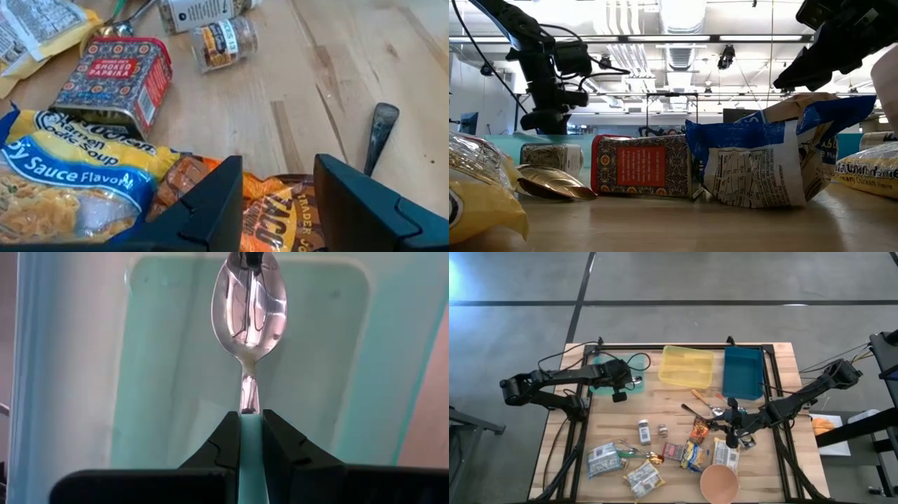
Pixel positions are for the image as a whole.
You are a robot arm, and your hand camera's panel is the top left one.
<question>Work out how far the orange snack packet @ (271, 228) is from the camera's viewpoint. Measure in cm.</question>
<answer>It's about 21.1 cm away.</answer>
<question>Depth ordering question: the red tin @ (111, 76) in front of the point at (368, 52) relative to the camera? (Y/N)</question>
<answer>Y</answer>
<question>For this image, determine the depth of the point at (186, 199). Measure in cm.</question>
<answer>Roughly 7.7 cm from the viewpoint.</answer>
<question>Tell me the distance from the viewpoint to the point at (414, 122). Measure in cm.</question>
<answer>Somewhere near 26.2 cm.</answer>
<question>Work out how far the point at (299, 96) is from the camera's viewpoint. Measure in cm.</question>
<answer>I'd estimate 29.3 cm.</answer>
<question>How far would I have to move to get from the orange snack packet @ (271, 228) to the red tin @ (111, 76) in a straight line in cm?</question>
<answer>16.3 cm or so.</answer>
